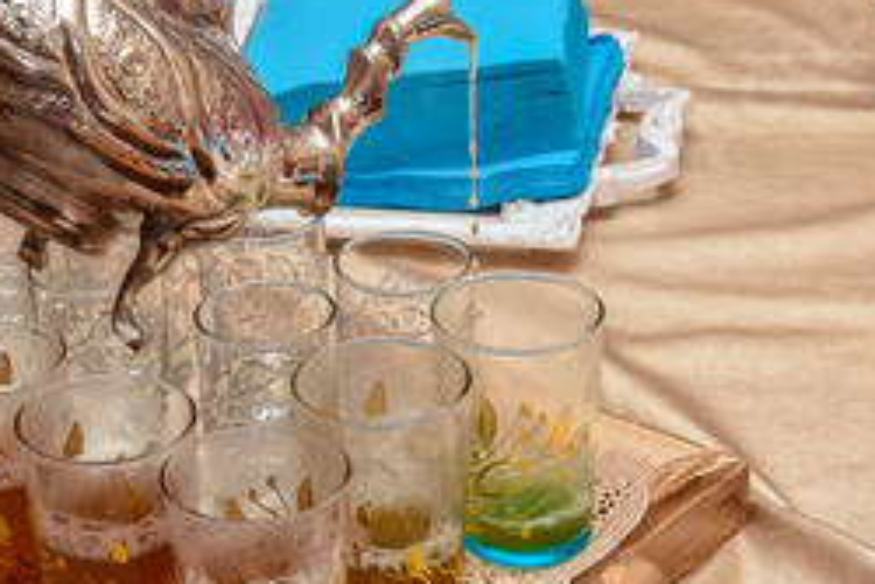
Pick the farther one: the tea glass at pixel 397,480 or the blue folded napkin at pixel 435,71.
The blue folded napkin.
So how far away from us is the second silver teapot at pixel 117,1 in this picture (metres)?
Approximately 0.865 metres.
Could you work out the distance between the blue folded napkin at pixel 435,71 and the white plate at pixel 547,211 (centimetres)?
Approximately 7.8 centimetres.
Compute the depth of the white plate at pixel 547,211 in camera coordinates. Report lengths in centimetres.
Approximately 117.2 centimetres.
